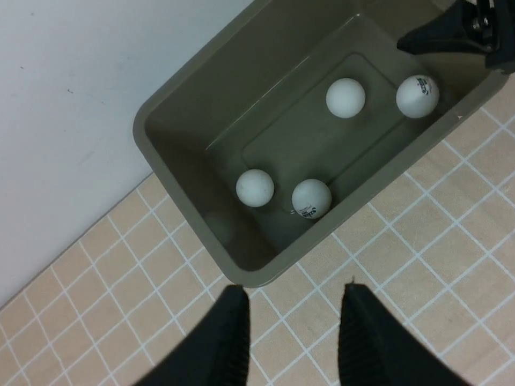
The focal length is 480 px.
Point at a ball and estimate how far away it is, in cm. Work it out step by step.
Location: (344, 98)
Edges: (325, 98), (365, 98)
Size in the image = 365 - 325 = 40 px
Real size ≈ 4.0 cm
Depth = focal length × real size / size in the image = 480 × 4.0 / 40 = 48.0 cm
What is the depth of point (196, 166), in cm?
52.2
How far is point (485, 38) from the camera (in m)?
0.308
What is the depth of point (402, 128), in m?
0.499
